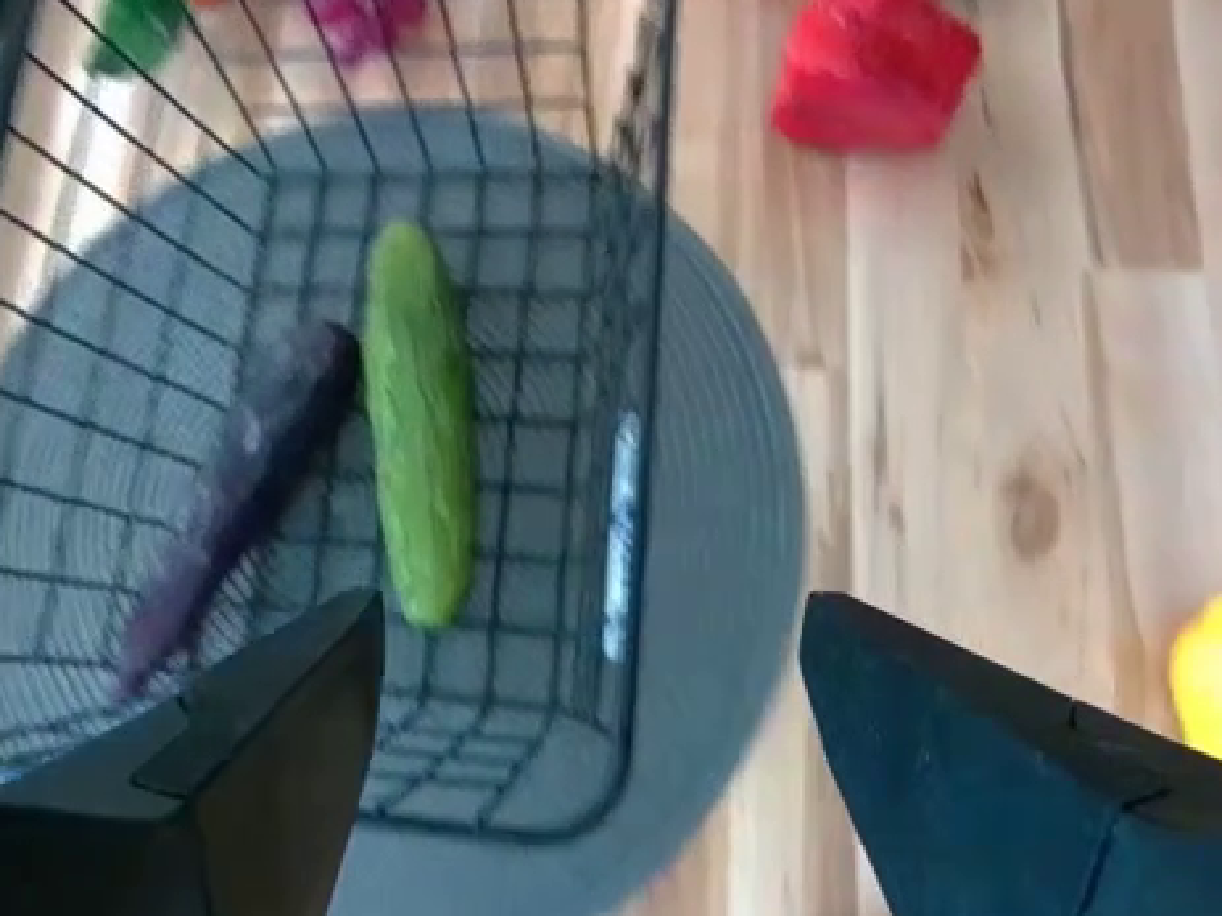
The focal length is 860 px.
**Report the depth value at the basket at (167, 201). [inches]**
15.8 inches

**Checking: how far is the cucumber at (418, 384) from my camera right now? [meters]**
0.319 meters

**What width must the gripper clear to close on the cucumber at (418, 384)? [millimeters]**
36 millimeters

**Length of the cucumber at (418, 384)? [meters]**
0.163 meters

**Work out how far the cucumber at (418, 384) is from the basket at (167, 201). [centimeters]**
18.1 centimeters

